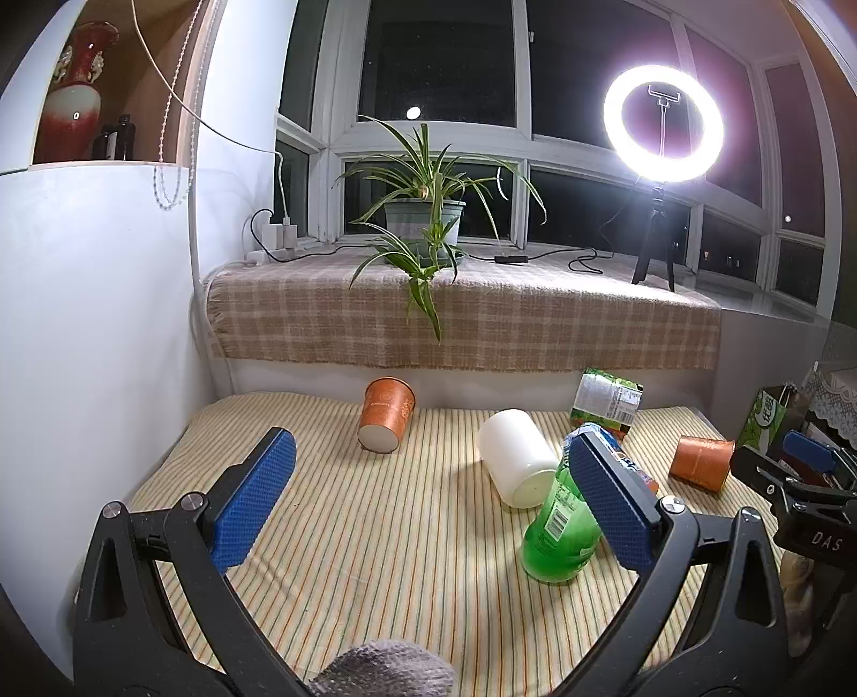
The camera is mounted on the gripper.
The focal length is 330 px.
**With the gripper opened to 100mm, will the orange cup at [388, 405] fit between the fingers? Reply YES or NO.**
YES

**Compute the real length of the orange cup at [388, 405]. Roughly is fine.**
105mm or so.

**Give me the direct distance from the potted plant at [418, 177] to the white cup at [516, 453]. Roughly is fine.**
471mm or so.

